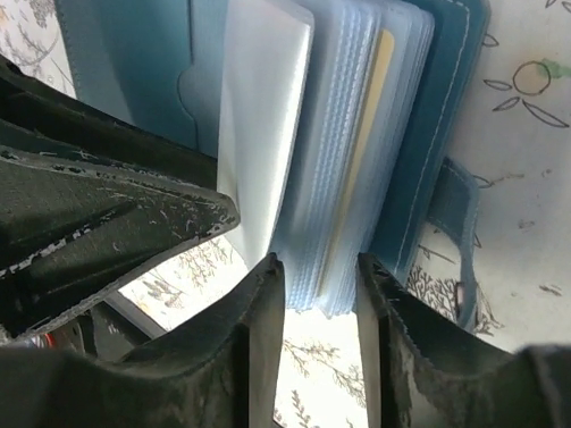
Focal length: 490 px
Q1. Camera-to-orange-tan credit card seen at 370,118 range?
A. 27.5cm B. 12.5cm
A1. B

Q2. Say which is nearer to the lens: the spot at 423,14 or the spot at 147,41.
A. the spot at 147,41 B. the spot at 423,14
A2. B

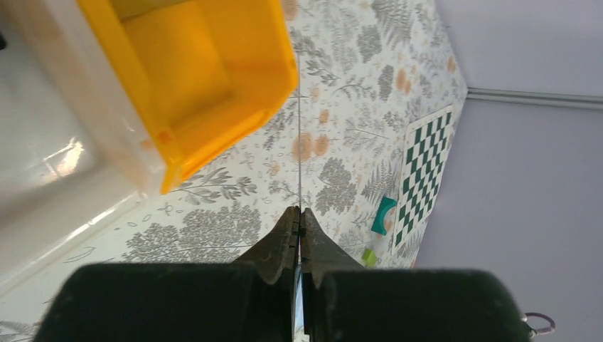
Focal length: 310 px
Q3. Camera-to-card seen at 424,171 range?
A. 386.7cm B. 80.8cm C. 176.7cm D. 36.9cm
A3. B

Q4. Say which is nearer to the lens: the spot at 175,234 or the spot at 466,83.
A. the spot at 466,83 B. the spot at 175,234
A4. B

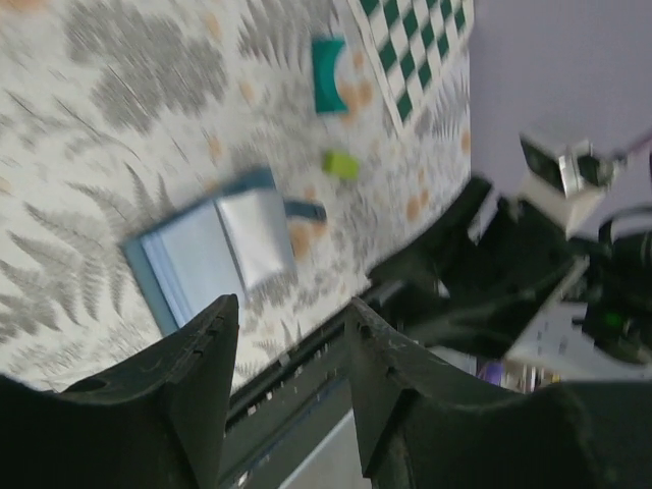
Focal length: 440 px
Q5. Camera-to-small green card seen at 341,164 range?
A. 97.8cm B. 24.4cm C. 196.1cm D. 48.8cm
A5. D

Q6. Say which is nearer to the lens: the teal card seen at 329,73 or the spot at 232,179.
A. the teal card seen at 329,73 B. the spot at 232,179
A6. B

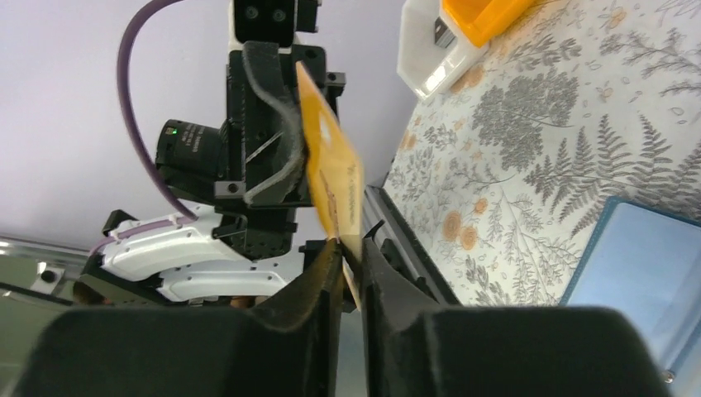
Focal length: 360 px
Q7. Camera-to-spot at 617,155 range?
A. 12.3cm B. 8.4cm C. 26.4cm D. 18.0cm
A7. C

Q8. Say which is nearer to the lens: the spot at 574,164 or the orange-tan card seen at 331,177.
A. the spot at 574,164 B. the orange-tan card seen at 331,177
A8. B

